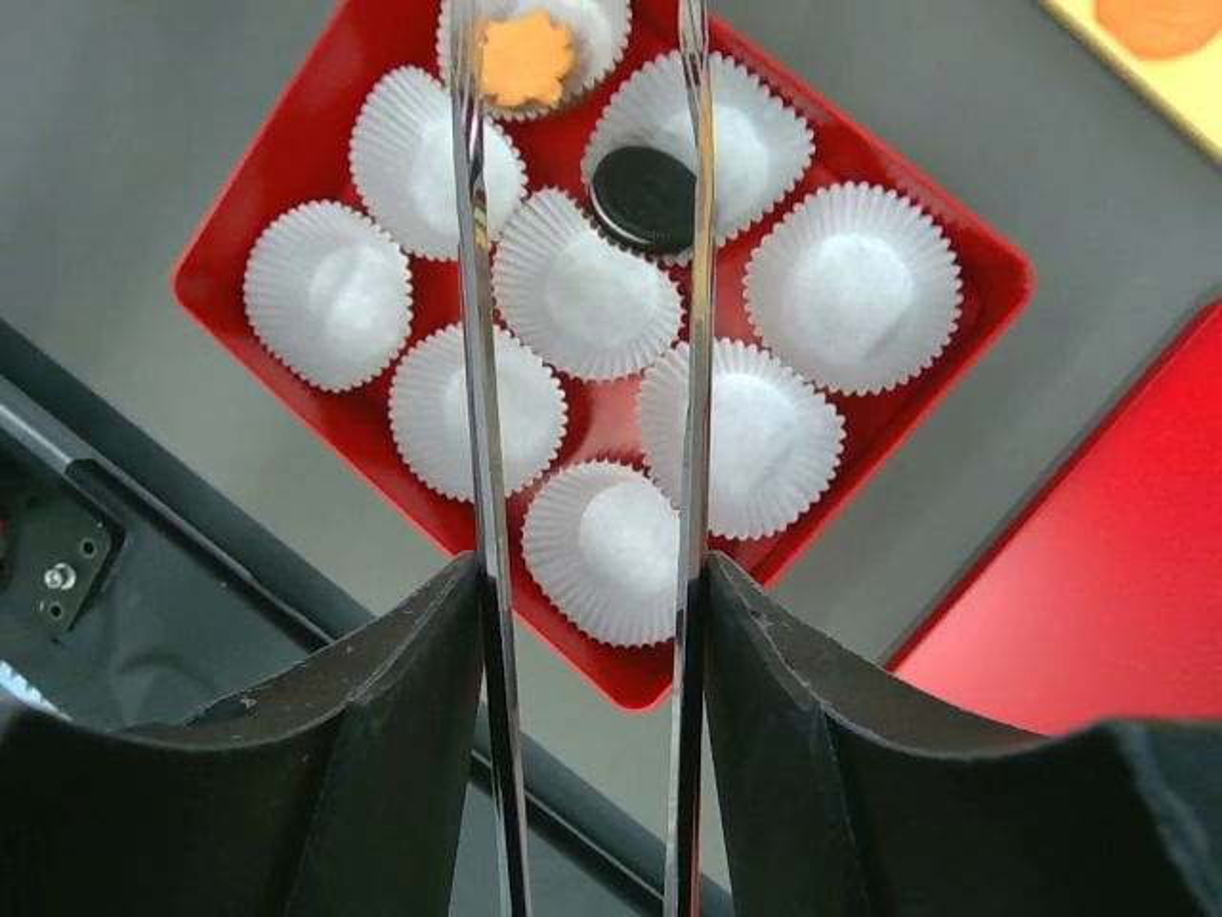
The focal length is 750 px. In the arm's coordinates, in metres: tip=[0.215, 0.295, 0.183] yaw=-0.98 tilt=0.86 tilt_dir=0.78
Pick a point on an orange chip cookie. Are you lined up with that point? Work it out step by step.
Orange chip cookie: at (527, 52)
Going straight down, the gripper lands at: (673, 507)
Offset right in the image ~ -0.059 m
Offset up in the image ~ 0.176 m
Image right, in the arm's axes = (cos(yaw), sin(yaw)) = (cos(-0.98), sin(-0.98)) = (0.557, -0.830)
Image up, in the arm's axes = (-sin(yaw), cos(yaw)) = (0.830, 0.557)
Move = offset right * image right + offset up * image up = -0.059 * (0.557, -0.830) + 0.176 * (0.830, 0.557) = (0.113, 0.147) m
Target = tip + move = (0.215, 0.295) + (0.113, 0.147) = (0.328, 0.442) m
Length of the move = sqrt(0.113**2 + 0.147**2) = 0.185 m
Lined up (within 0.02 m)? 0.185 >= 0.02, so no
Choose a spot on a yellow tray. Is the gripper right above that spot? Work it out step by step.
Yellow tray: at (1180, 81)
Going straight down, the gripper lands at: (673, 507)
Offset right in the image ~ 0.175 m
Offset up in the image ~ 0.153 m
Image right, in the arm's axes = (cos(yaw), sin(yaw)) = (cos(-0.98), sin(-0.98)) = (0.557, -0.830)
Image up, in the arm's axes = (-sin(yaw), cos(yaw)) = (0.830, 0.557)
Move = offset right * image right + offset up * image up = 0.175 * (0.557, -0.830) + 0.153 * (0.830, 0.557) = (0.224, -0.060) m
Target = tip + move = (0.215, 0.295) + (0.224, -0.060) = (0.439, 0.235) m
Length of the move = sqrt(0.224**2 + (-0.060)**2) = 0.232 m
Lined up (within 0.02 m)? 0.232 >= 0.02, so no
